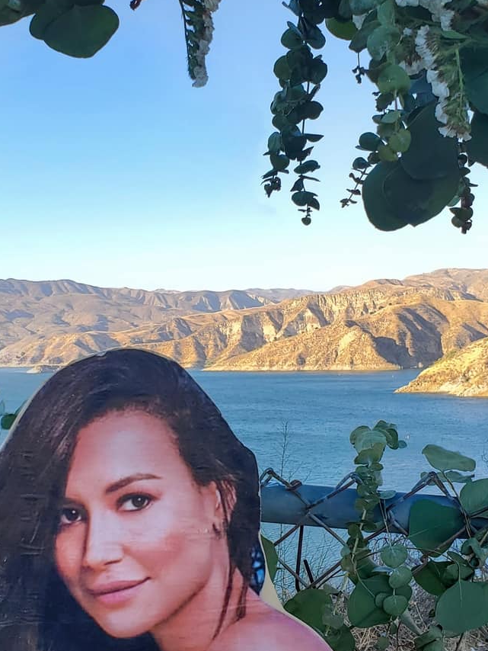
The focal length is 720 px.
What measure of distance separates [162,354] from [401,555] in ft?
1.15

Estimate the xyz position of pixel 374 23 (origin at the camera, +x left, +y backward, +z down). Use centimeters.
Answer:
(-10, -58, -22)

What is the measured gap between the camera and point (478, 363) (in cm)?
425

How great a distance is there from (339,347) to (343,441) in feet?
4.66

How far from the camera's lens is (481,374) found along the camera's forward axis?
412cm

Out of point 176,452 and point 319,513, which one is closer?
point 176,452

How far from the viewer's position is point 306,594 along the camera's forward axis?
0.84 meters

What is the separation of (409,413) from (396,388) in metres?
1.38

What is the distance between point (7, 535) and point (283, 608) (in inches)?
11.3

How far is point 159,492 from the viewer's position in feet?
2.20

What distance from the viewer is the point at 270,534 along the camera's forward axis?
1.45m

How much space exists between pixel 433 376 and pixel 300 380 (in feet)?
4.96

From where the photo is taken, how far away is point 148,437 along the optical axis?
0.68 metres

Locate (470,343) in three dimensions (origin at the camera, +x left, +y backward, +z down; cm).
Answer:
(-126, -417, 12)

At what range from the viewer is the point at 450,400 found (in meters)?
5.13

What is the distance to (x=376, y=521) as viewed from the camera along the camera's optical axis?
81 centimetres

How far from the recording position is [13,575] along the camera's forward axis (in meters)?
0.65

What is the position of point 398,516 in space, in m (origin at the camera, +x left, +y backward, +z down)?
(-0.17, -0.82, 0.22)

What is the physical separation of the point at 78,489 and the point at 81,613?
0.38ft

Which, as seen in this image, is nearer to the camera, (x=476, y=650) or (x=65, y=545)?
(x=65, y=545)

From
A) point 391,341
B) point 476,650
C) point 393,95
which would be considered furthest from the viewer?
point 391,341

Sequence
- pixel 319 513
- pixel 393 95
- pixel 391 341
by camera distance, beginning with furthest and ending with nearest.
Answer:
1. pixel 391 341
2. pixel 319 513
3. pixel 393 95
